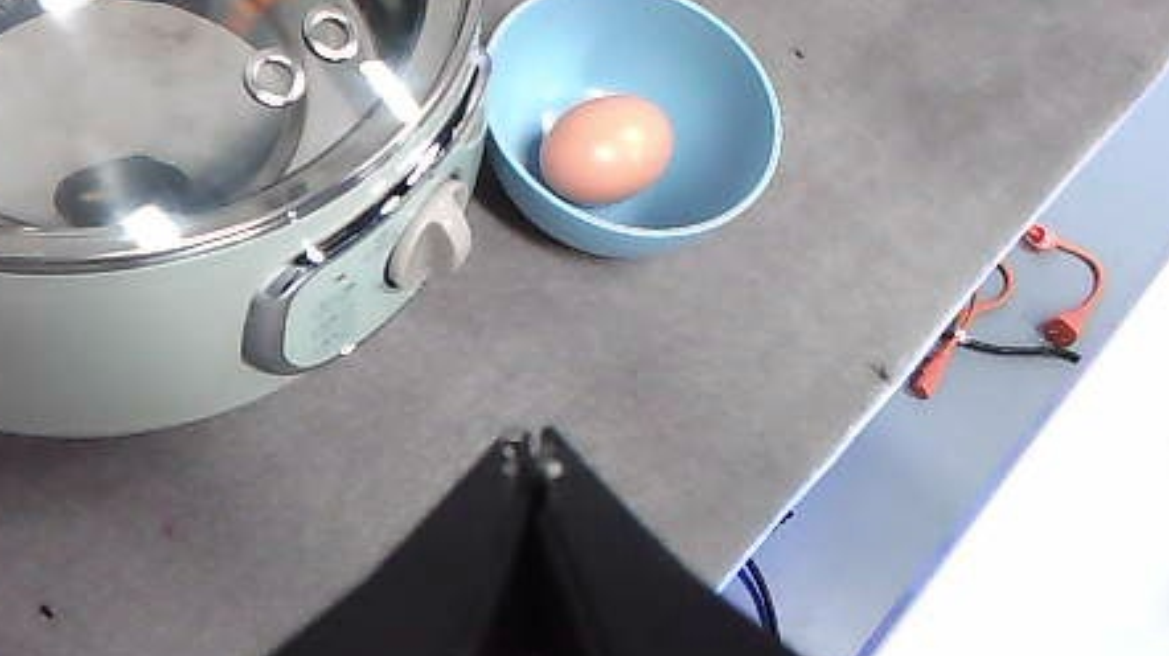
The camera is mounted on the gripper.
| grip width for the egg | 54 mm |
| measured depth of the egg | 466 mm |
